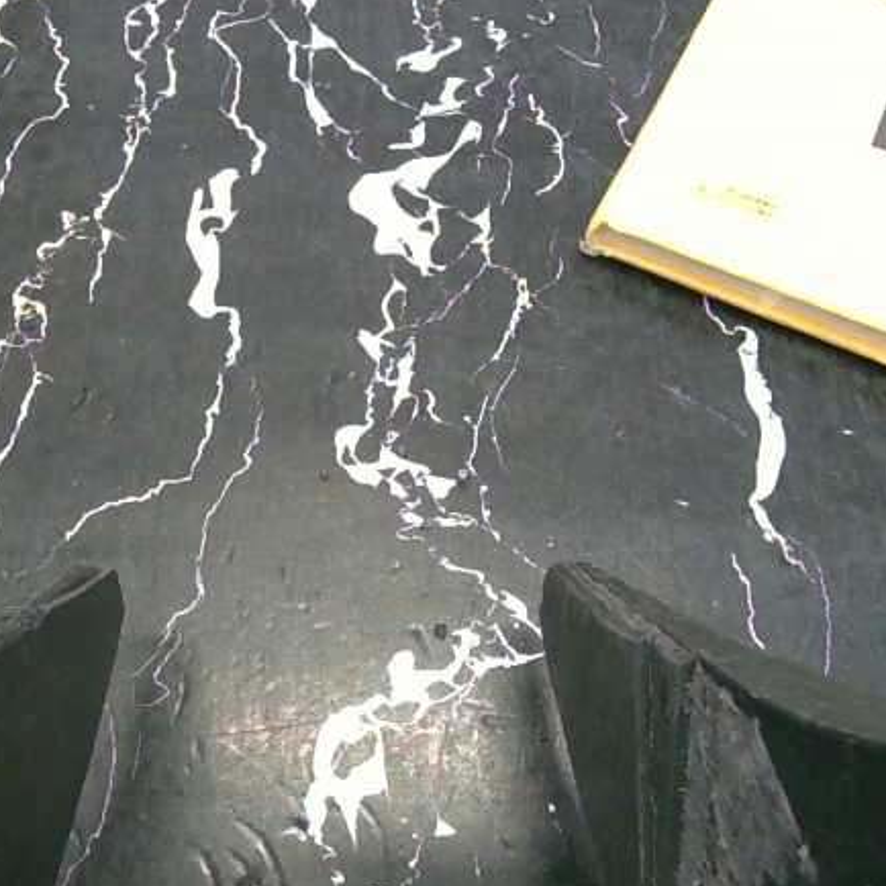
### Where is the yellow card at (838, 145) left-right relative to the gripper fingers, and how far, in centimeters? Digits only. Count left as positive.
-14.0

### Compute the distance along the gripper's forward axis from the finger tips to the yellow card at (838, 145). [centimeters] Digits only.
11.8

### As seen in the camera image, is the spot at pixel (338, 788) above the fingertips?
no

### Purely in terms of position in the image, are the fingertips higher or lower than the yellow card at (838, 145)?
lower

